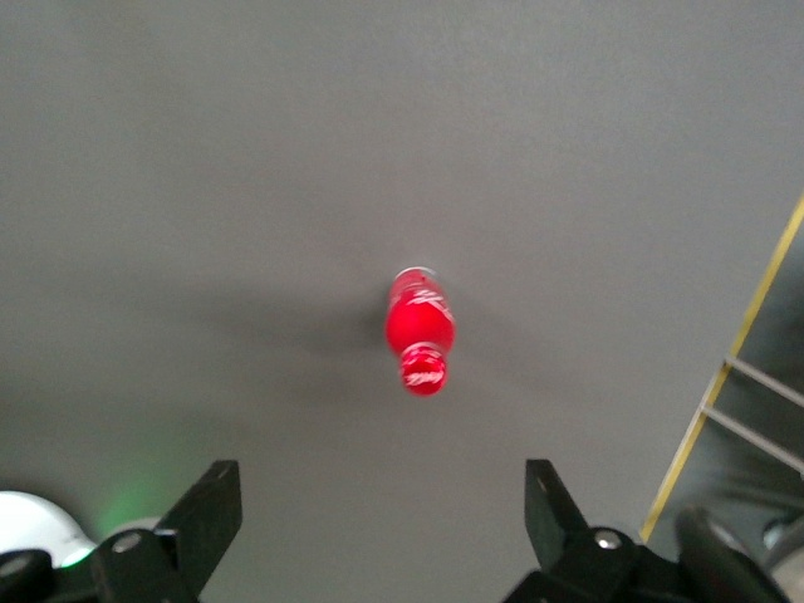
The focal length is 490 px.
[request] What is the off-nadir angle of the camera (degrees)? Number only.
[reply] 17
